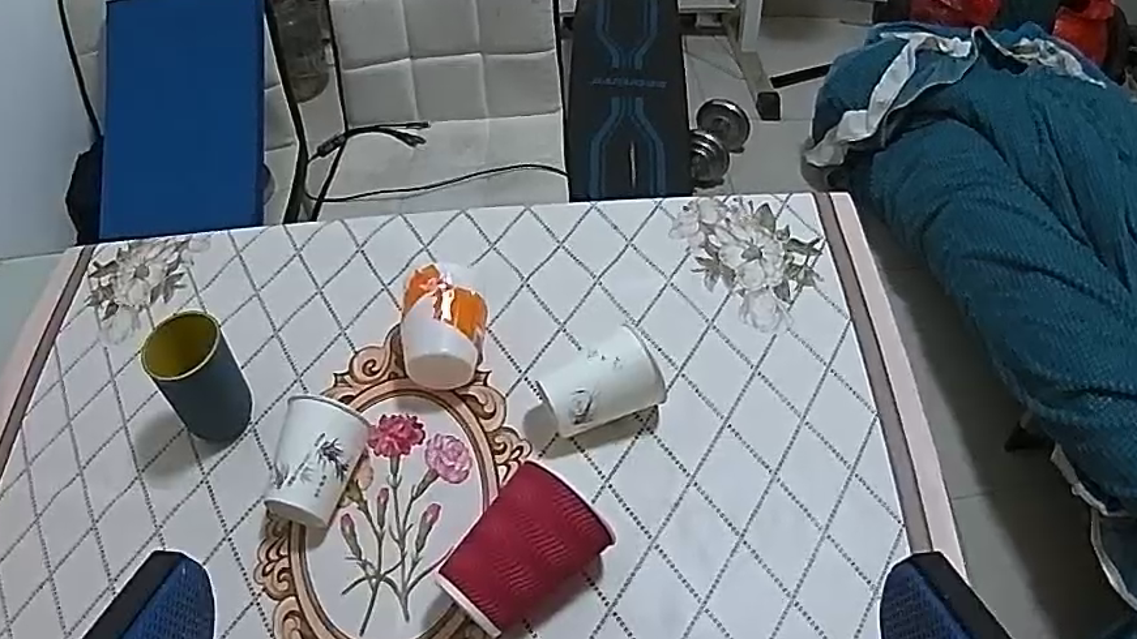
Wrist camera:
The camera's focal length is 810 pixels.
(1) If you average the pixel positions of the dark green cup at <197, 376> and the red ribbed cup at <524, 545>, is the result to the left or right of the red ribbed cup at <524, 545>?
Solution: left
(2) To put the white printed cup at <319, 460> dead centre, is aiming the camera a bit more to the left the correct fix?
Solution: yes
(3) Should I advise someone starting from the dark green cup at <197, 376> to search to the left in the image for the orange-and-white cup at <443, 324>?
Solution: no
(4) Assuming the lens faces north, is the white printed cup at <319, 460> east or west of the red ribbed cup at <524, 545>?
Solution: west
